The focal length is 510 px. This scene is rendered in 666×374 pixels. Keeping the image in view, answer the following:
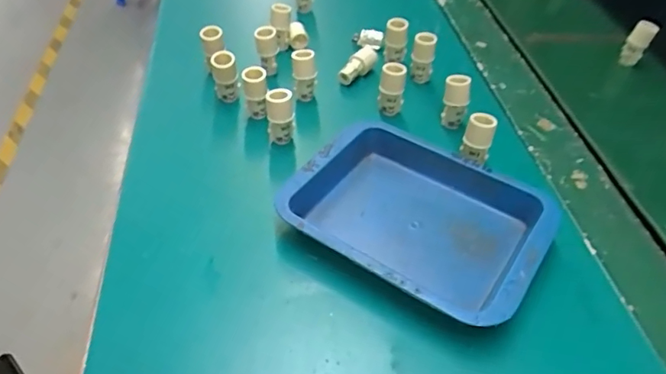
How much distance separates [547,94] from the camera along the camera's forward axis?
459mm

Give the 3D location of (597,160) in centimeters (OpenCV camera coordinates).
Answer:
(20.7, -2.1, 40.1)

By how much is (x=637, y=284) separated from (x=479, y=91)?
206 mm

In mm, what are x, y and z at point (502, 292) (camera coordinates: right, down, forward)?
(93, 58, 281)

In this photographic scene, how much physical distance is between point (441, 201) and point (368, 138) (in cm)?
7.0

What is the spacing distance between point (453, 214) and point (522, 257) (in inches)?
2.65

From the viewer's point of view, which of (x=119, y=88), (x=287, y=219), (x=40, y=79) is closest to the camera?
(x=287, y=219)

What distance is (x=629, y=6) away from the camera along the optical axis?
52.4 cm

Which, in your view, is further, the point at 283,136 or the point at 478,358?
the point at 283,136

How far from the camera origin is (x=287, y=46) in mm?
496

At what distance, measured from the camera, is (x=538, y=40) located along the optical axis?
0.547 meters

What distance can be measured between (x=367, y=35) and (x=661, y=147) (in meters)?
0.298

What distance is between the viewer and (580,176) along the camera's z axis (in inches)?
15.04

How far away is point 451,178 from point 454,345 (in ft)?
0.443

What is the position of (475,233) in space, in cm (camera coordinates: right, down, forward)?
(9.6, 3.1, 34.5)

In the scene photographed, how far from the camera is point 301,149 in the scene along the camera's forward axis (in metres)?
0.409

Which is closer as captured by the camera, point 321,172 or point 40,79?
point 321,172

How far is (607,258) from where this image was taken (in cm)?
33.1

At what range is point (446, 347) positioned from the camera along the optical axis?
0.881ft

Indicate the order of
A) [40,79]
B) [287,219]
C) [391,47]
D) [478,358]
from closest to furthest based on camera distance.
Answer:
[478,358] < [287,219] < [391,47] < [40,79]

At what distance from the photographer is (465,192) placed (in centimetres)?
36.3

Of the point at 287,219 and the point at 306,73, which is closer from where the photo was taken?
the point at 287,219

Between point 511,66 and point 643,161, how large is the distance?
159mm
